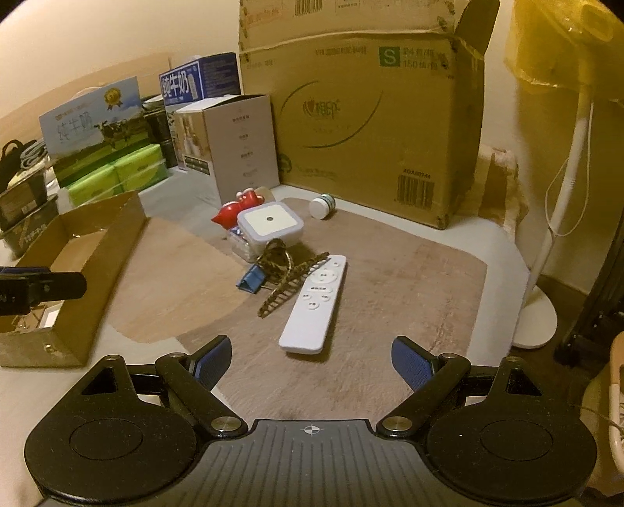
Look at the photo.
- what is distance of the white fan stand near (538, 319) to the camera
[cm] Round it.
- ~74 centimeters
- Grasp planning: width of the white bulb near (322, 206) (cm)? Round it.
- ~4 centimeters
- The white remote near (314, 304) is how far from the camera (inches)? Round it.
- ~11 inches
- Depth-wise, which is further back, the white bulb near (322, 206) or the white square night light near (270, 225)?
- The white bulb
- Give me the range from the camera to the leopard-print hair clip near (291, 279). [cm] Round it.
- ~33 centimeters
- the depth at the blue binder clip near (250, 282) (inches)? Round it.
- ~12 inches
